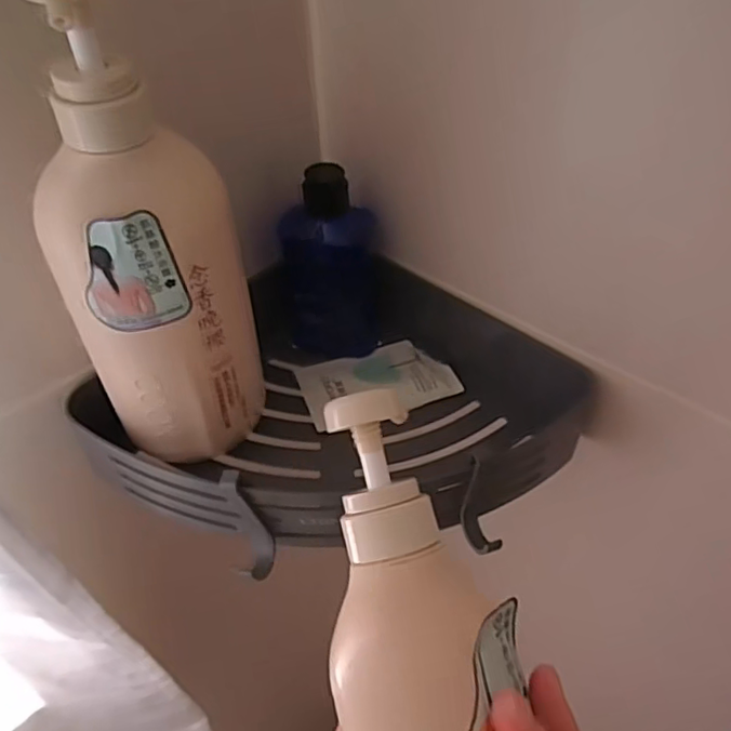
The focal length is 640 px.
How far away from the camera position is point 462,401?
0.423 metres

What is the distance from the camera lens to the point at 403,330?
0.461 meters

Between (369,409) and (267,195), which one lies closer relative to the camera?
(369,409)

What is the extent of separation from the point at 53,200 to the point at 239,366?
0.119 m

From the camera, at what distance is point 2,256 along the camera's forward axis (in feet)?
1.129

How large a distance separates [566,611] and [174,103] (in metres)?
0.591

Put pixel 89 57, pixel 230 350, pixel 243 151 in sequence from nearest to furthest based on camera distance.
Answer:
pixel 89 57 → pixel 230 350 → pixel 243 151

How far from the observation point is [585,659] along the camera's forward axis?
2.128ft

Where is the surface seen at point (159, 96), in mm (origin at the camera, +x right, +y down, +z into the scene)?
(-111, -144, 352)

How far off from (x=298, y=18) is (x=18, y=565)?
328mm

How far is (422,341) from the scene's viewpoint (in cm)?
45.1

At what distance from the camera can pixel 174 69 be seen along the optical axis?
1.153 ft

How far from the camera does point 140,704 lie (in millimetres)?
498

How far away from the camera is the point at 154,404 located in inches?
12.90

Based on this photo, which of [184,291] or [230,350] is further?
[230,350]

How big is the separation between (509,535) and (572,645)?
128 mm

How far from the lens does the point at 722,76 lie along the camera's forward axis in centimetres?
46.5

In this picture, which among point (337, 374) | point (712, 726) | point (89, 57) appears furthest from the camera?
point (712, 726)

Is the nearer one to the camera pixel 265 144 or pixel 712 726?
pixel 265 144

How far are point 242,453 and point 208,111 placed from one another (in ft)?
0.655

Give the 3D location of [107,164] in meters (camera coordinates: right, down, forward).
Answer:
(-0.099, -0.077, 0.252)

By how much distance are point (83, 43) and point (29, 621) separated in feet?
1.008

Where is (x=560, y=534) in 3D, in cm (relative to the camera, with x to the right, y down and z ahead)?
(20.2, 17.5, 65.7)
